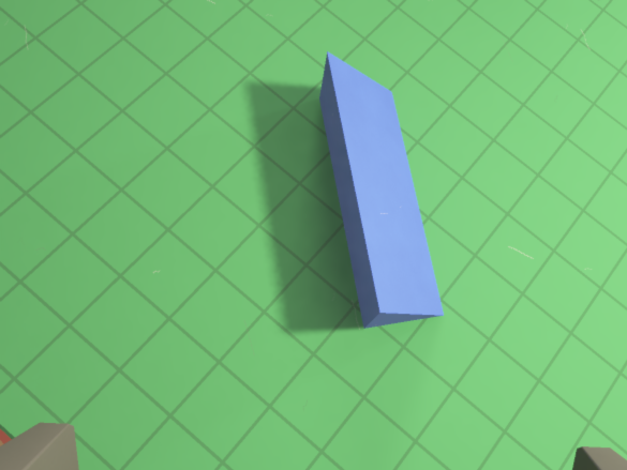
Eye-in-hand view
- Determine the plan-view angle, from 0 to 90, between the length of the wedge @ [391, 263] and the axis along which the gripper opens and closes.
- approximately 77°
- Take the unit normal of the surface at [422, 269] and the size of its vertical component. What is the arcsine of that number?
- approximately 45°
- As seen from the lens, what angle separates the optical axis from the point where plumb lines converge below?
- approximately 19°
